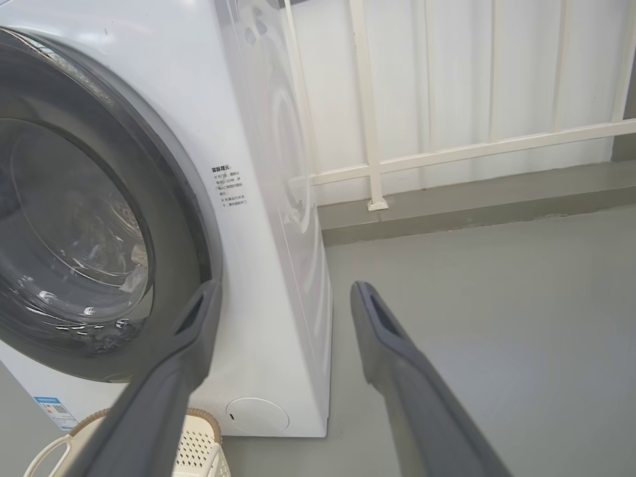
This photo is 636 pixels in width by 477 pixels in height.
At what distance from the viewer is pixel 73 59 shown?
271 mm

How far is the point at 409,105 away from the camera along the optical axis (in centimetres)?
110.9

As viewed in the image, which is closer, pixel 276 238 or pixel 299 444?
pixel 276 238

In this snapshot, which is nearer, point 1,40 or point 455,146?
point 1,40

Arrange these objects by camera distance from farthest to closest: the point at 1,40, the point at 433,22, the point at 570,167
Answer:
1. the point at 570,167
2. the point at 433,22
3. the point at 1,40

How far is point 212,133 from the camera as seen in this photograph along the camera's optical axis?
0.32 m

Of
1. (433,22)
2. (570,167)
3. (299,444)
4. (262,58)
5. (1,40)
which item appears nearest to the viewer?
(1,40)

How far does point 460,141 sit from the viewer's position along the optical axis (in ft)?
3.81

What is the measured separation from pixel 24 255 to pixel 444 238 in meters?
1.12

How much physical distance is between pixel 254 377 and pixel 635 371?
2.151 feet

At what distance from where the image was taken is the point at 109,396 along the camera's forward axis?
21.23 inches

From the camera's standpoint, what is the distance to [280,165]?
44.2 cm

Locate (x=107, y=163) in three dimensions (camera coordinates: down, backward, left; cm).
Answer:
(-7.9, -31.6, 22.1)

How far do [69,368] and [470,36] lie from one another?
1.29m

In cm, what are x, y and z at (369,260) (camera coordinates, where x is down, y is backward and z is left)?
(7.3, -108.7, -16.2)

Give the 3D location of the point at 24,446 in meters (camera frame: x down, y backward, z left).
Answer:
(0.462, -0.619, 0.642)

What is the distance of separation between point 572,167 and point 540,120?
0.855 feet

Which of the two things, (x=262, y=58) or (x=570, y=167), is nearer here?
(x=262, y=58)

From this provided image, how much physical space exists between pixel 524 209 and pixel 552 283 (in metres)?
0.37

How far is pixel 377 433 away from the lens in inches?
22.46

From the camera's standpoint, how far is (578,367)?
24.94 inches

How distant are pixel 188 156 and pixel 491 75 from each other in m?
1.07

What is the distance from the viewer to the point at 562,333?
0.71 metres
